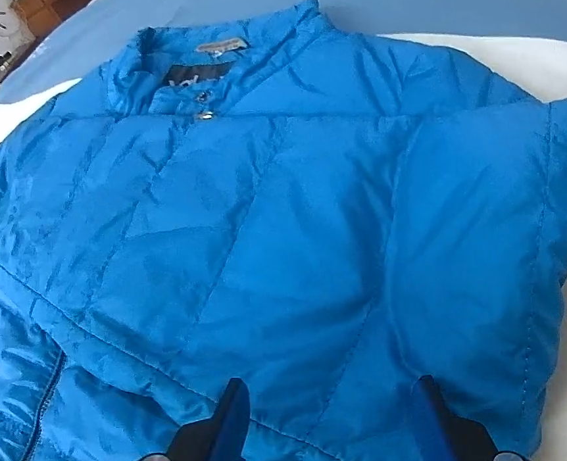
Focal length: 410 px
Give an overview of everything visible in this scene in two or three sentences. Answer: A bright blue quilted jacket with a stand-up collar fills most of the view, lying on a white and blue surface. Two dark gripper fingers reach in from the bottom edge, and a bit of something brown shows in the top left corner.
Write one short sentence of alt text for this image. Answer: A blue quilted jacket lies spread out beneath two dark gripper fingers.
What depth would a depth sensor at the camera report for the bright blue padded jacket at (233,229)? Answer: 0.165 m
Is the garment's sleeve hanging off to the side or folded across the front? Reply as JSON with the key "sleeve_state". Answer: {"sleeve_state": "folded across the front"}
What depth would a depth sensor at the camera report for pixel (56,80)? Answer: 0.399 m
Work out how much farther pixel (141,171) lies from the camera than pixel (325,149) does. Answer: 0.035 m
